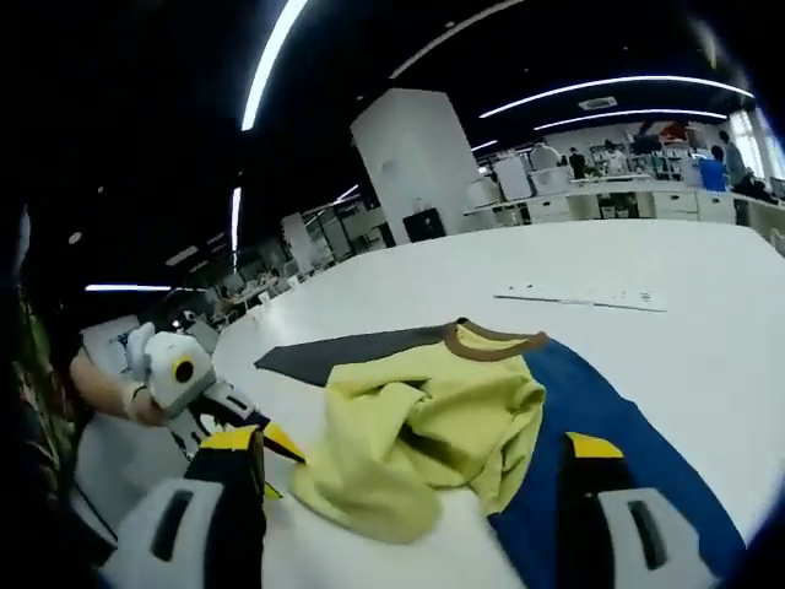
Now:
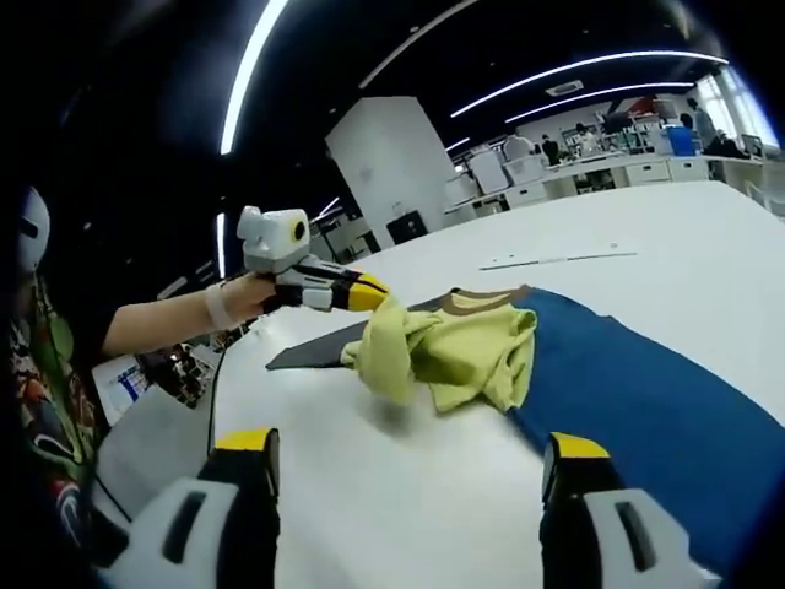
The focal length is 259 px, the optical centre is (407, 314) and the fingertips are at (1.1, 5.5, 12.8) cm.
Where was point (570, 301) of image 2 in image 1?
[590, 368]
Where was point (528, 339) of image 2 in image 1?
[532, 421]
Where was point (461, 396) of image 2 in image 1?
[448, 480]
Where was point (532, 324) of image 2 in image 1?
[541, 399]
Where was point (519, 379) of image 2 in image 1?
[511, 475]
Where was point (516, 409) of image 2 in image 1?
[498, 516]
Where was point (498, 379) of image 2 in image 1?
[486, 479]
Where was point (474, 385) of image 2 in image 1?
[463, 474]
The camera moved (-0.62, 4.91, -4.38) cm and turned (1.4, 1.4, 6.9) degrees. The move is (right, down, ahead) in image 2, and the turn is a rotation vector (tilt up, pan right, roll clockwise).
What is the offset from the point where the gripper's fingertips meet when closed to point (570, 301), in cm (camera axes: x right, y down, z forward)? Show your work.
Same point in image 1: (590, 368)
Lens distortion: too large to triangulate
Depth: about 24.0 cm
Right of the camera: about 17.6 cm
Down from the camera: about -1.4 cm
Offset = (right, down, depth) - fingertips = (17.6, -1.4, 24.0) - (1.1, 5.5, 12.8) = (16.5, -6.9, 11.2) cm
Between the fingers? no
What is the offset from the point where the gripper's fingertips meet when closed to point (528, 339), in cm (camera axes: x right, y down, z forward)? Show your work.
Same point in image 1: (532, 421)
Lens distortion: too large to triangulate
Depth: about 20.8 cm
Right of the camera: about 10.5 cm
Down from the camera: about 2.2 cm
Offset = (right, down, depth) - fingertips = (10.5, 2.2, 20.8) - (1.1, 5.5, 12.8) = (9.4, -3.3, 8.0) cm
Between the fingers? no
